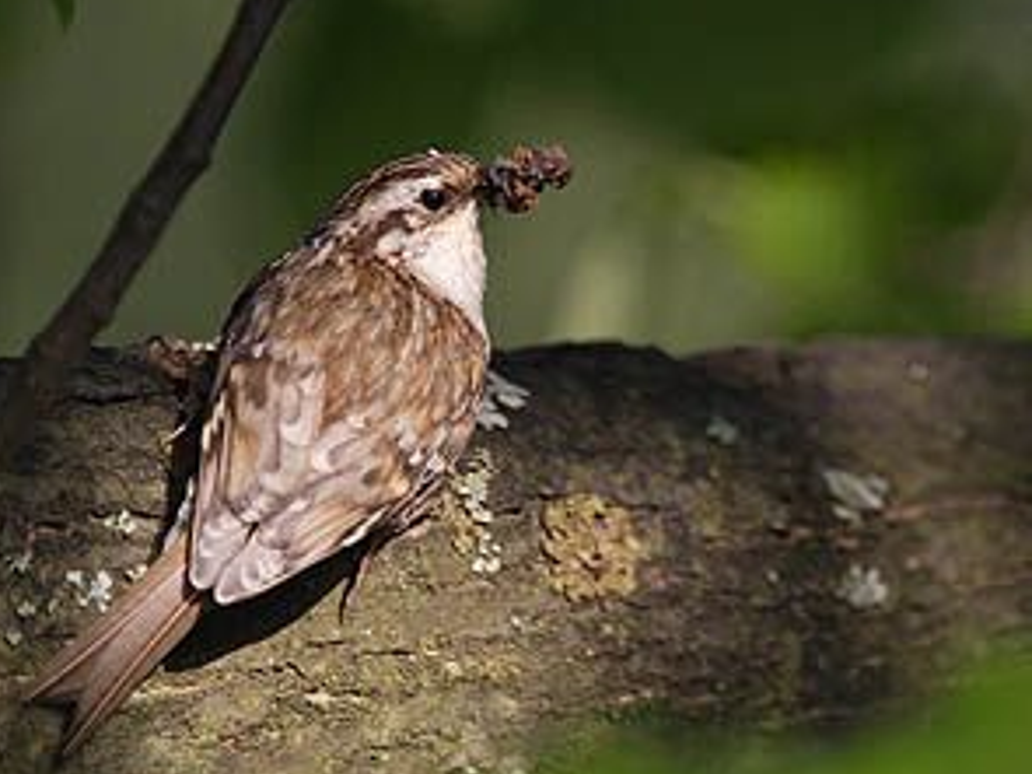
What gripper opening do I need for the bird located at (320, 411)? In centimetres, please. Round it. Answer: Maybe 4 centimetres.
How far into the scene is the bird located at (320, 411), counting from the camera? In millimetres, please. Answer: Close to 653 millimetres.
